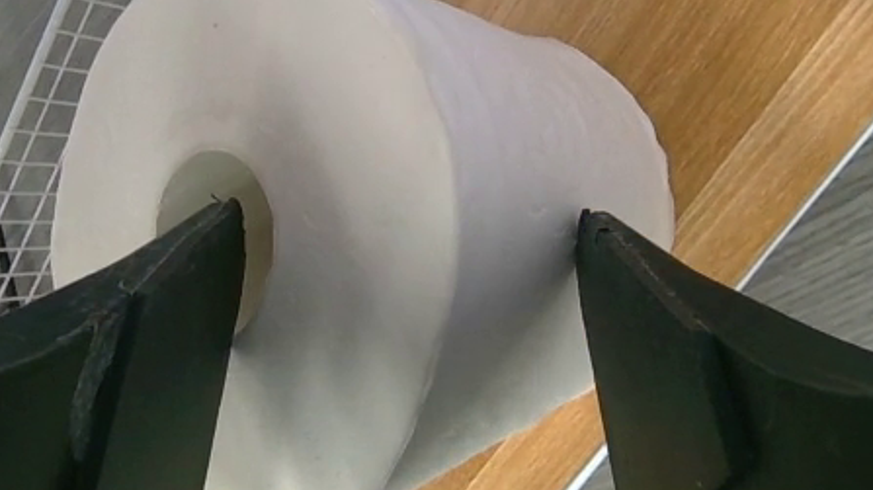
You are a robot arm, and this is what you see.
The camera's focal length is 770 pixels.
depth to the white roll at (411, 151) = 0.118m
